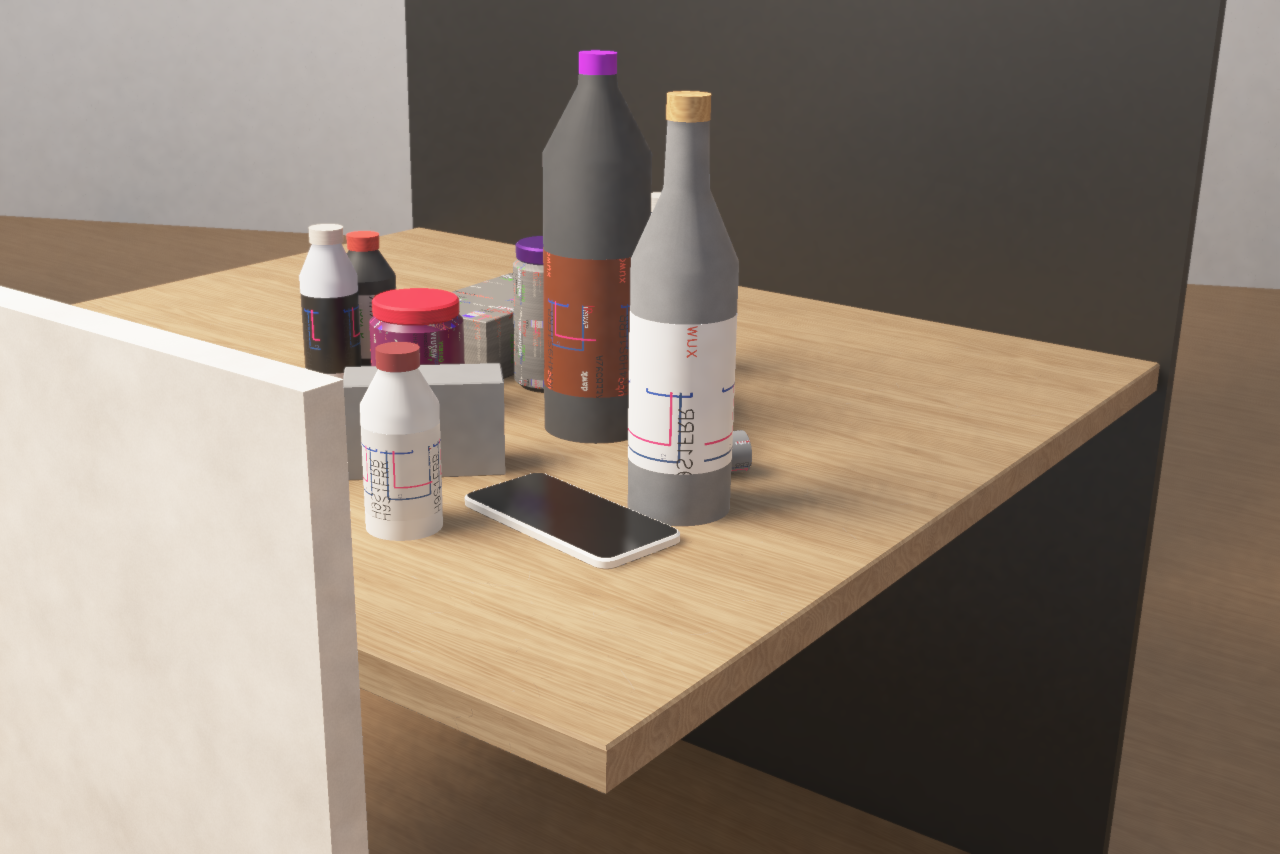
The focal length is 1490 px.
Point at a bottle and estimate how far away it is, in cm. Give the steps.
Location: (401, 448)
Edges: (397, 342), (404, 540)
Apparent size = sqrt((404 - 397)^2 + (540 - 342)^2) = 198 px
True size ≈ 13.8 cm
Depth = focal length * true size / apparent size = 1490 * 13.8 / 198 = 103.8 cm
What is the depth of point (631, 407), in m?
1.07
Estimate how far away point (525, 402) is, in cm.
133.5
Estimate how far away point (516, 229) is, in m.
1.94
